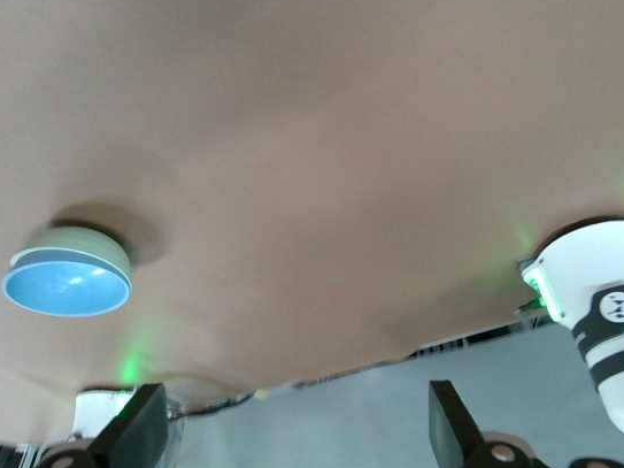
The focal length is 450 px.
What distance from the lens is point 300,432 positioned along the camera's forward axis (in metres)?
1.079

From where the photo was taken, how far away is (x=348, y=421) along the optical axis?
101.8 cm

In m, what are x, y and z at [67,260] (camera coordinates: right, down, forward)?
(-0.263, 0.028, 0.486)

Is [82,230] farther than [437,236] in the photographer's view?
No

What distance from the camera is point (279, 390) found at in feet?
3.704

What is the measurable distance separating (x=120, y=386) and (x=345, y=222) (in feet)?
2.727

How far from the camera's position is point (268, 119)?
0.429 m

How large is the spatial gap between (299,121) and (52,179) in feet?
0.950

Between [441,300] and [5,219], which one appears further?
[441,300]

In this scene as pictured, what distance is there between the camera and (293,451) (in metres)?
1.079

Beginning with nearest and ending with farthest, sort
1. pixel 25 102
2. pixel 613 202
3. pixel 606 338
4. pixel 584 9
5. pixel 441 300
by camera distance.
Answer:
pixel 584 9 < pixel 25 102 < pixel 606 338 < pixel 613 202 < pixel 441 300

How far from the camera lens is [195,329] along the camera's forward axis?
82.3cm

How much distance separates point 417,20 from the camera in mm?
345

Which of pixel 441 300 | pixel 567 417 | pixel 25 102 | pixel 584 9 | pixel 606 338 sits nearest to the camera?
pixel 584 9

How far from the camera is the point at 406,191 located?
20.11 inches

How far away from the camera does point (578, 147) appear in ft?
1.483

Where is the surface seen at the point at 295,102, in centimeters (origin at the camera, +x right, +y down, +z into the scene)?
(-1.5, -12.2, 41.3)

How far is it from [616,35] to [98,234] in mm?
560

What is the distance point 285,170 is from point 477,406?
67.3cm

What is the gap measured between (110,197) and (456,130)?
0.393 m

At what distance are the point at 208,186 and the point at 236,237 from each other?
100mm

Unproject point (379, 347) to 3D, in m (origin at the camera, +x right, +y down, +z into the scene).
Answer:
(0.137, 0.229, 0.898)

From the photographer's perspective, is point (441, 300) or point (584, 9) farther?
point (441, 300)
